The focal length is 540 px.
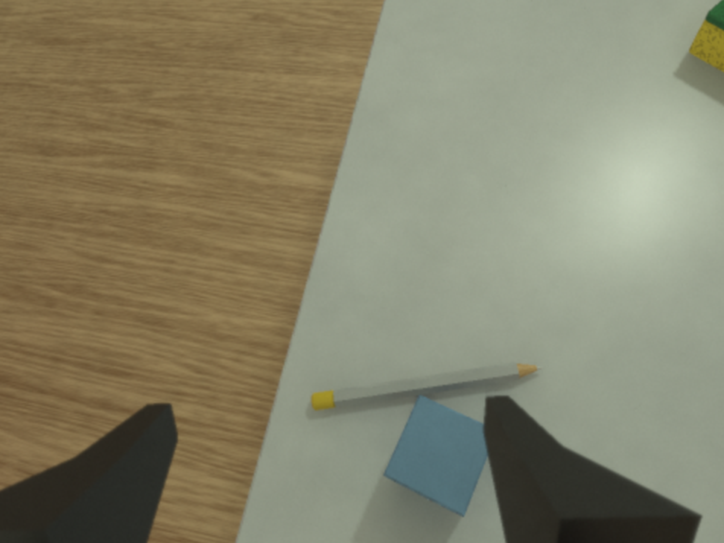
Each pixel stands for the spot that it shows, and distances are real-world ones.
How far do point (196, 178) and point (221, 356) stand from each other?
0.503 metres

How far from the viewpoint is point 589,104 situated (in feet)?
1.210

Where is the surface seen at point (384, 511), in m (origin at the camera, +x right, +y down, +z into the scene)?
(0.012, 0.127, 0.284)

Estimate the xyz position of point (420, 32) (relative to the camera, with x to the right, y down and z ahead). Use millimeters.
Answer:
(45, -185, 418)

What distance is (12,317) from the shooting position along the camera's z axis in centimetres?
134.9

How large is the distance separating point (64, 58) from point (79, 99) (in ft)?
0.652

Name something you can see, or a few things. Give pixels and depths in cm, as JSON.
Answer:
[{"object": "block", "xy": [440, 455], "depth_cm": 25.1}]

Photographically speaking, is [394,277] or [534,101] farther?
[534,101]

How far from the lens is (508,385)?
0.301 meters

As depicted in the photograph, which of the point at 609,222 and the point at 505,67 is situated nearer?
the point at 609,222

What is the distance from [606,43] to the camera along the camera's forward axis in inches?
15.28

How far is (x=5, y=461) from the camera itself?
3.935ft

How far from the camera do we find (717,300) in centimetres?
30.3

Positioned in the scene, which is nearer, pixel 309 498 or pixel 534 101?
pixel 309 498

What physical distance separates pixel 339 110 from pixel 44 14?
3.723 ft

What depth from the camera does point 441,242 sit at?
0.343m

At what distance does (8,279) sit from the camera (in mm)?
1398

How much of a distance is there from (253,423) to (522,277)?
3.099ft
